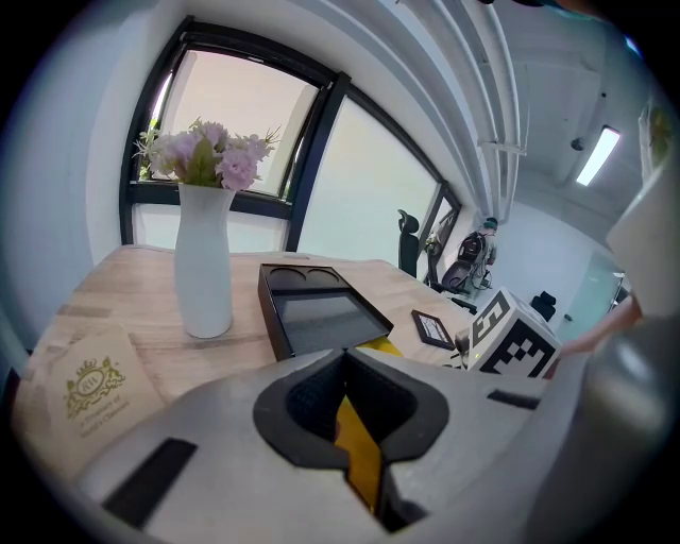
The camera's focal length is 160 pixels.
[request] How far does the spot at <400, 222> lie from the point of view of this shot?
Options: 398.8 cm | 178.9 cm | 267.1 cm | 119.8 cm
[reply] 119.8 cm
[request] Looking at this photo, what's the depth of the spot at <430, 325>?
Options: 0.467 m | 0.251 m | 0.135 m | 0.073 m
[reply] 0.467 m
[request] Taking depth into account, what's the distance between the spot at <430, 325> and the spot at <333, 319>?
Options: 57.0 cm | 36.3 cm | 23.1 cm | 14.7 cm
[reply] 36.3 cm
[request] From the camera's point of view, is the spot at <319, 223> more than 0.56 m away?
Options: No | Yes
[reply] Yes
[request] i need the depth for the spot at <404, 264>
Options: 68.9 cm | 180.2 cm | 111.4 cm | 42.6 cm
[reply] 111.4 cm
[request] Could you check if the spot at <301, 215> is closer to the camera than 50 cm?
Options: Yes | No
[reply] No
